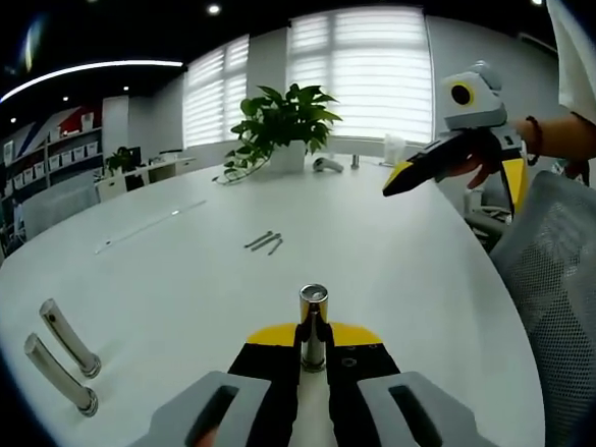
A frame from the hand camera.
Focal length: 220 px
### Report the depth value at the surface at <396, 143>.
1.21 m, roughly.

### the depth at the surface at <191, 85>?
Approximately 3.16 m.

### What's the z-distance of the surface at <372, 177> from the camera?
Its depth is about 0.74 m.

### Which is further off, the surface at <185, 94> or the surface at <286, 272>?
Looks like the surface at <185, 94>.

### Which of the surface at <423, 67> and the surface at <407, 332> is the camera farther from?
That's the surface at <423, 67>.

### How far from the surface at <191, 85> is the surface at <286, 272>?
approx 4.52 m

